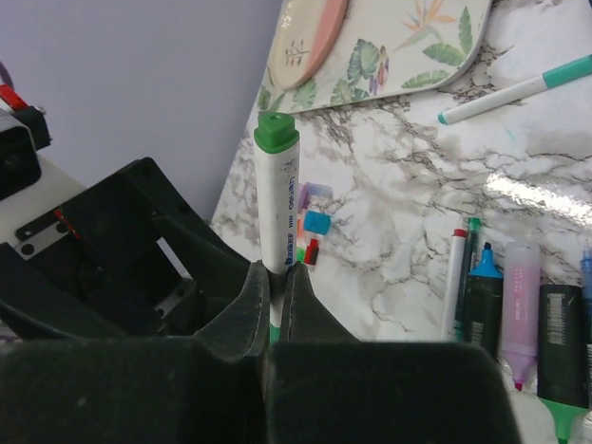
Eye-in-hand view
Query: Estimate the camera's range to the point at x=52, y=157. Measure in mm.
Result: about 676 millimeters
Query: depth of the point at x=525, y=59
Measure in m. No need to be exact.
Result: about 0.30 meters
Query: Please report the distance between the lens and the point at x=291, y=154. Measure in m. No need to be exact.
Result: about 0.10 meters
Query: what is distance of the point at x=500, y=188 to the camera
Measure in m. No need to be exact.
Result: about 0.30 meters
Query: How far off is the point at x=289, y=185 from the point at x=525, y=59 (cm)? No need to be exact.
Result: about 30 centimeters
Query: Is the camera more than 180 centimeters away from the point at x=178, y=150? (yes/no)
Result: no
